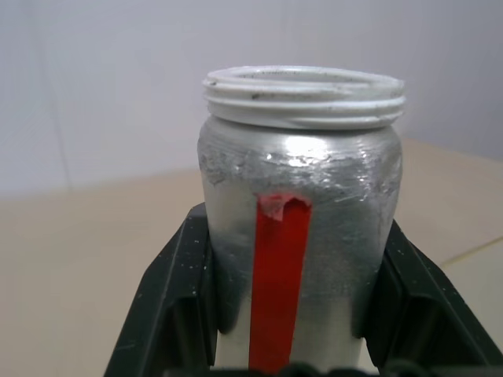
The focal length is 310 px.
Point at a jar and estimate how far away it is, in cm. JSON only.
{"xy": [302, 196], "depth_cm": 5.5}
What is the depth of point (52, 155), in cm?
46.4
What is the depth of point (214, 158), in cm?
6.1
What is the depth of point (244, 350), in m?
0.071
